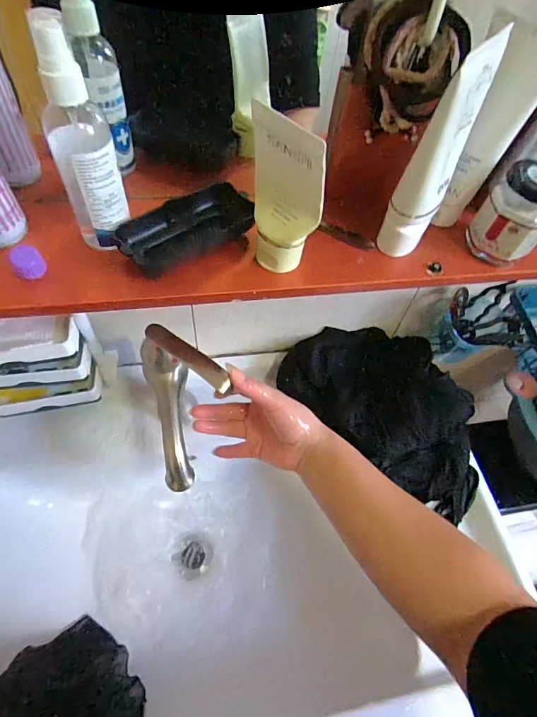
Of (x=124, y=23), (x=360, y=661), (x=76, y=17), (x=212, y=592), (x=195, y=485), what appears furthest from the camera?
(x=195, y=485)

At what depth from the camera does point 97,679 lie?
409 millimetres

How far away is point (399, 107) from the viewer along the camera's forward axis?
28.4 cm

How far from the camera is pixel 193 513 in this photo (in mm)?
594

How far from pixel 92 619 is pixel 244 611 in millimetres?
192

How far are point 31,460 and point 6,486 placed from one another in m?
0.038

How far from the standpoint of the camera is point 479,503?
0.498 metres

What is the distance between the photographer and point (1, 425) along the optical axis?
514 mm

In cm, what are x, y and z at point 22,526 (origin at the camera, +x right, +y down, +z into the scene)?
(-31.0, 21.1, 49.7)

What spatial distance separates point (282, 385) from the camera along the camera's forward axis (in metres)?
0.544

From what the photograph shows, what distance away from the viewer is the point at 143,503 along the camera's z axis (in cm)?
59.3

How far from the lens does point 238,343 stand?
0.565m

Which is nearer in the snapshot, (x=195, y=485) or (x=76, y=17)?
(x=76, y=17)

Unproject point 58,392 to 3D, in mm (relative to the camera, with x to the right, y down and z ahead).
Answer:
(-256, 41, 484)

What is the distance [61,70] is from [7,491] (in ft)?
1.554

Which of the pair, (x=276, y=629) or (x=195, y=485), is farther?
(x=195, y=485)

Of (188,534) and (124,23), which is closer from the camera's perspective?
(124,23)

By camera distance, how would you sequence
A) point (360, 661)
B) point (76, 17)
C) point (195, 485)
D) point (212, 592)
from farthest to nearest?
point (195, 485) > point (212, 592) > point (360, 661) > point (76, 17)

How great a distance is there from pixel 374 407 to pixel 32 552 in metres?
0.471

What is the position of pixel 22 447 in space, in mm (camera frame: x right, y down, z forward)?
(-319, 115, 512)

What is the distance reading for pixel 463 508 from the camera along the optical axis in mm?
495

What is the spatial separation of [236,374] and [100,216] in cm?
17.6

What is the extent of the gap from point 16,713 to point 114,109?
50.9 centimetres
